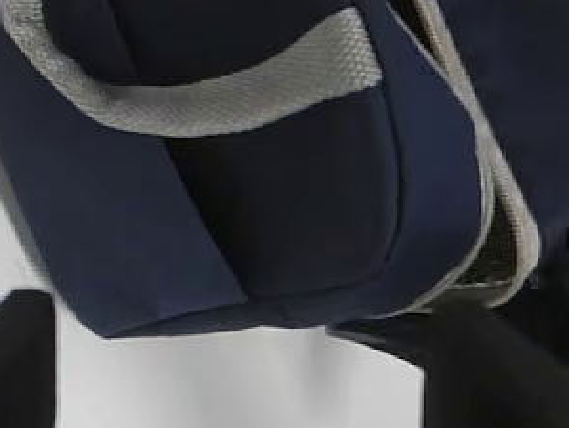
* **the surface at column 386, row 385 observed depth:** 0.470 meters
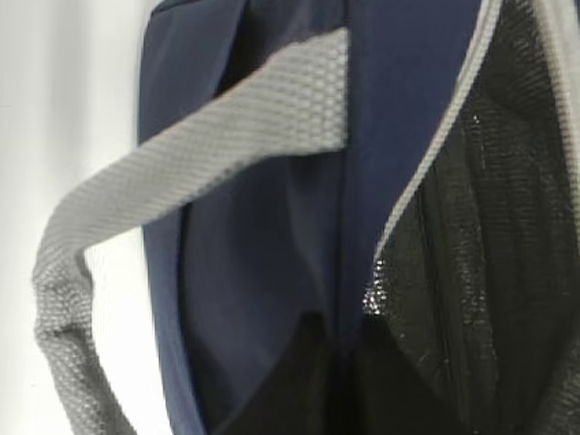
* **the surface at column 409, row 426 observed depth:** 0.081 meters
